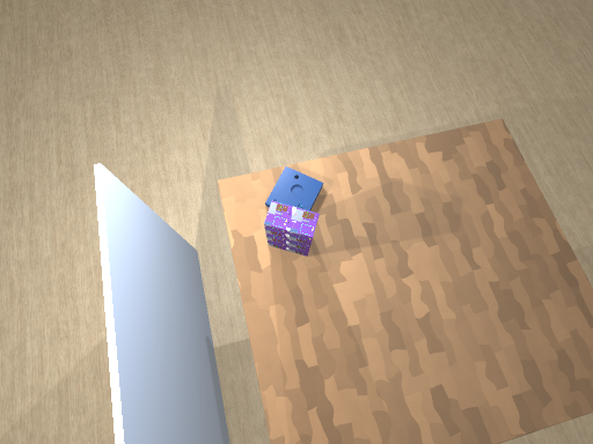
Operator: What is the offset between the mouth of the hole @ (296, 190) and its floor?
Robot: Roughly 8mm.
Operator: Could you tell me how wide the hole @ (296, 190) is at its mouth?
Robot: Roughly 46mm.
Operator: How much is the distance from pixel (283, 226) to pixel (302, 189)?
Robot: Roughly 315mm.
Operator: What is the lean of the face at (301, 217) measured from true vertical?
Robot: Roughly 90 deg.
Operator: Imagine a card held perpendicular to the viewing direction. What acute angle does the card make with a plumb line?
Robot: Roughly 71 deg.
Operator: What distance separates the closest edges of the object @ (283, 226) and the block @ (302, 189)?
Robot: Roughly 39mm.
